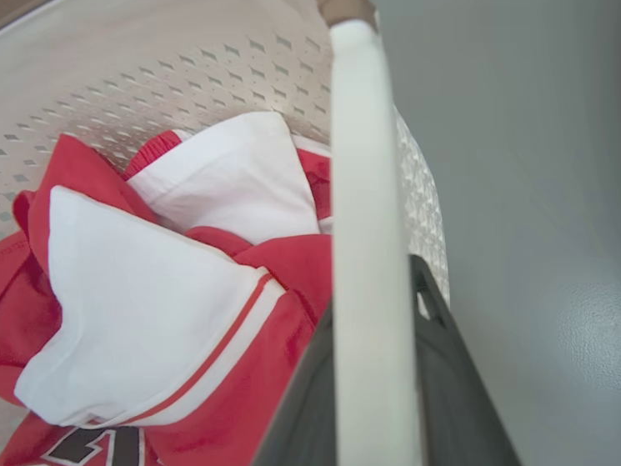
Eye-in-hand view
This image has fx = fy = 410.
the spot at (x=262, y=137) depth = 8 in
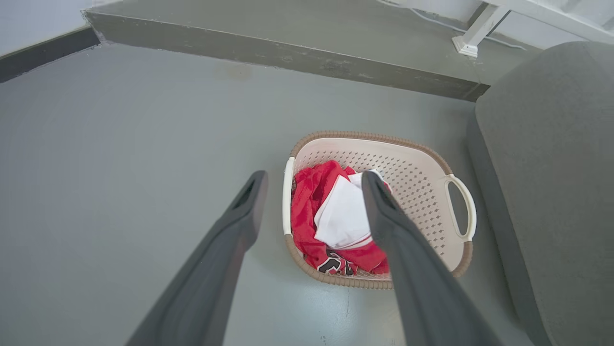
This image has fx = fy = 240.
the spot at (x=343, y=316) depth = 15 in
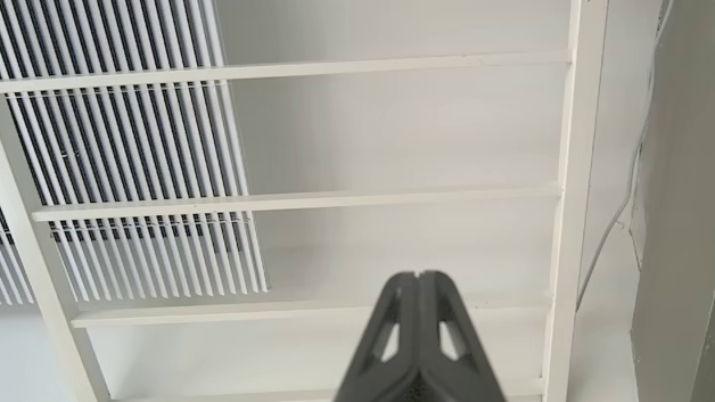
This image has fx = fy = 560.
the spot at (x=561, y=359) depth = 37 in
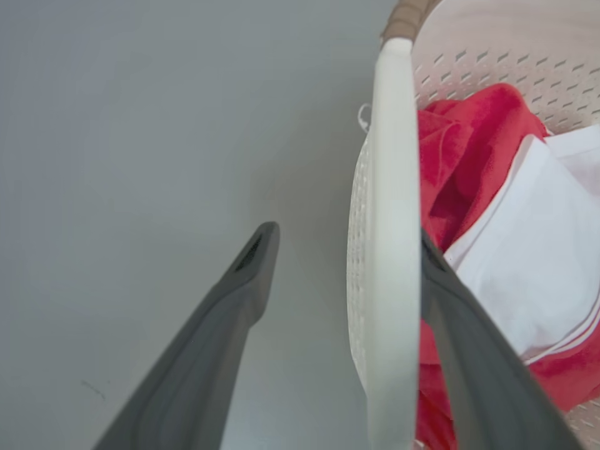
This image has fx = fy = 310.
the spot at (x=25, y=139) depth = 8 in
